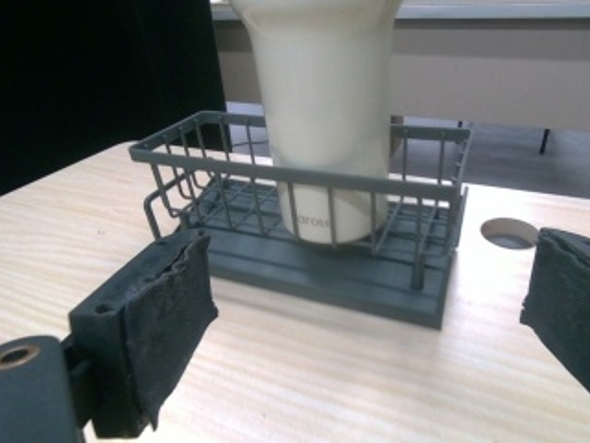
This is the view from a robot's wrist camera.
Let me know the depth of the point at 39,333.
Answer:
11.6 inches.
What distance separates the point at 493,316 from the point at 306,120?
Answer:
7.1 inches.
depth from camera for the point at 513,375
Answer:
8.8 inches.
please estimate depth for the point at 312,342
Answer:
10.3 inches.
